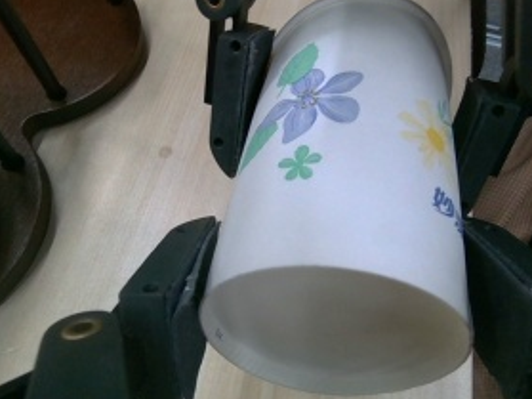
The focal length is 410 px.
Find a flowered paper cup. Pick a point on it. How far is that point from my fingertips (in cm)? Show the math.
Where the fingertips would meet: pixel (331, 243), depth ~ 11.2 cm
Flowered paper cup: pixel (334, 310), depth ~ 6.6 cm
Ahead = object depth - fingertip depth = 6.6 - 11.2 = -4.6 cm
Right of the fingertips ~ -0.4 cm
Down from the fingertips ~ 0.8 cm
Total distance = sqrt(ahead**2 + right**2 + down**2) = sqrt((-4.6)**2 + (-0.4)**2 + 0.8**2) = 4.7 cm
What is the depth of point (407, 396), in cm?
16.2
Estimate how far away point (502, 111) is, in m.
0.098
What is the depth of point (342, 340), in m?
0.075
